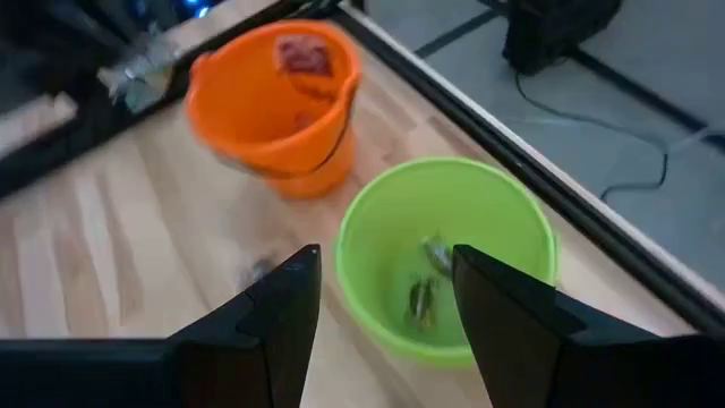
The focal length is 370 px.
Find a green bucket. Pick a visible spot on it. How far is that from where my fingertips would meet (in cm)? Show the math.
Where the fingertips would meet: pixel (396, 266), depth ≈ 10.9 cm
Green bucket: pixel (449, 197), depth ≈ 31.6 cm
Forward = object depth - fingertip depth = 31.6 - 10.9 = 20.7 cm
Right of the fingertips ≈ 6.5 cm
Down from the fingertips ≈ -2.4 cm
Straight-line distance = sqrt(forward^2 + right^2 + down^2) = sqrt(20.7^2 + 6.5^2 + (-2.4)^2) = 21.8 cm
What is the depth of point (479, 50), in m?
1.673
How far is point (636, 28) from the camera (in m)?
1.585
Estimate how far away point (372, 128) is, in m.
0.465
